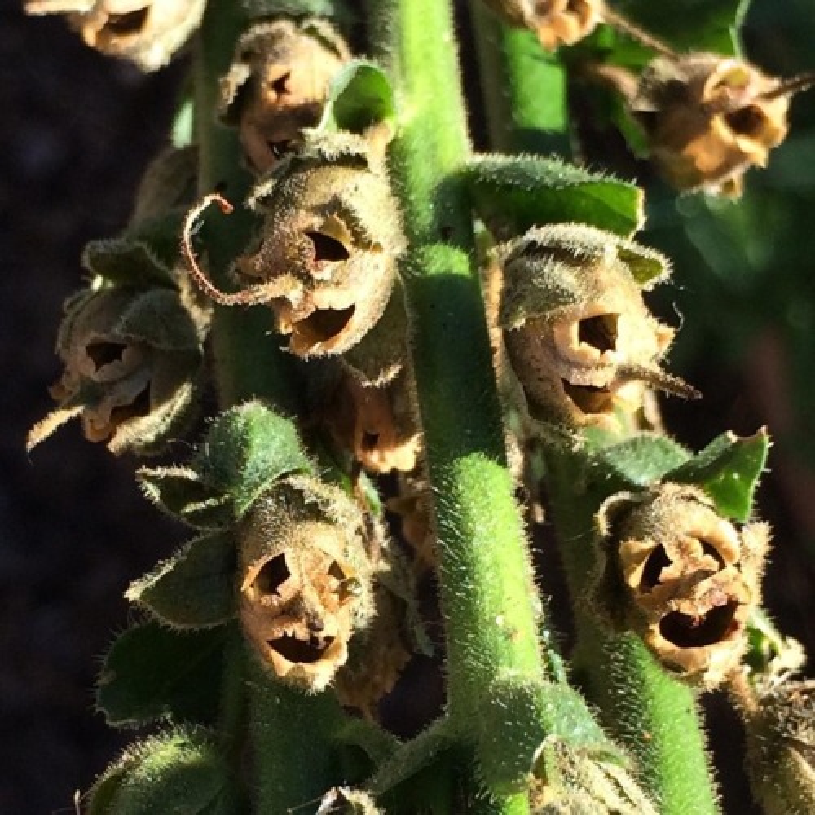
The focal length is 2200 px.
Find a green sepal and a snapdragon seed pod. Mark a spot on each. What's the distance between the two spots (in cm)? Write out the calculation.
Green sepal: at (548, 196), depth ≈ 13.8 cm
Snapdragon seed pod: at (303, 581), depth ≈ 12.4 cm
Offset across the image ≈ 2.7 cm
Depth offset = 13.8 - 12.4 = 1.4 cm
Straight-line distance = √(offset across the image² + depth offset²) = √(2.7² + 1.4²) = 3.0 cm
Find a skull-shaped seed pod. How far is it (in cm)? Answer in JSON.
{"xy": [325, 246], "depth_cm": 12.8}
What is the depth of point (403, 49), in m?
0.146
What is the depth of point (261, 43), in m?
0.147
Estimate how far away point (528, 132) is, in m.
0.168
